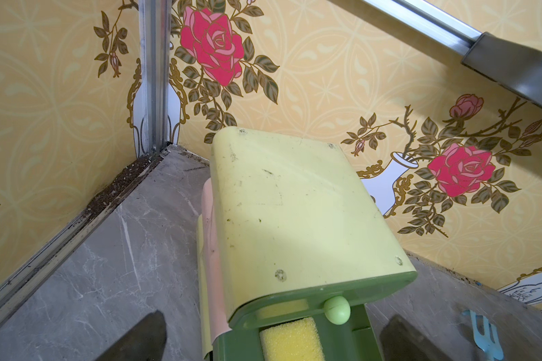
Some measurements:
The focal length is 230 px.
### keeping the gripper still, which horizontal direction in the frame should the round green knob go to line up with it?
Left.

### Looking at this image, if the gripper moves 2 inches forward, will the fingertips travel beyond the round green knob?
No.

